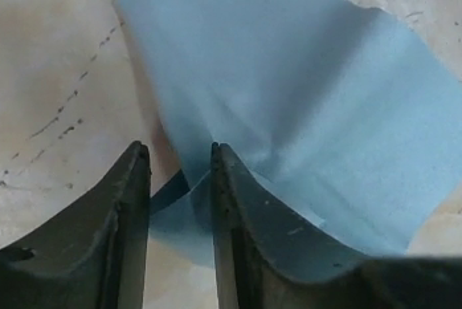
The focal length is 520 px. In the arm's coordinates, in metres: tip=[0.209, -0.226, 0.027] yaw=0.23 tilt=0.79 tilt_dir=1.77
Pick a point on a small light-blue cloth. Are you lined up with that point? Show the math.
Small light-blue cloth: at (334, 102)
Going straight down, the gripper lands at: (180, 152)
Gap right in the image ≈ 0.046 m
Gap up in the image ≈ 0.015 m
Image right, in the arm's axes = (cos(yaw), sin(yaw)) = (cos(0.23), sin(0.23)) = (0.974, 0.228)
Image up, in the arm's axes = (-sin(yaw), cos(yaw)) = (-0.228, 0.974)
Move = gap right * image right + gap up * image up = 0.046 * (0.974, 0.228) + 0.015 * (-0.228, 0.974) = (0.041, 0.025) m
Target = tip + move = (0.209, -0.226) + (0.041, 0.025) = (0.250, -0.201) m
Length of the move = sqrt(0.041^2 + 0.025^2) = 0.048 m
Lined up (within 0.02 m)? 0.048 >= 0.02, so no
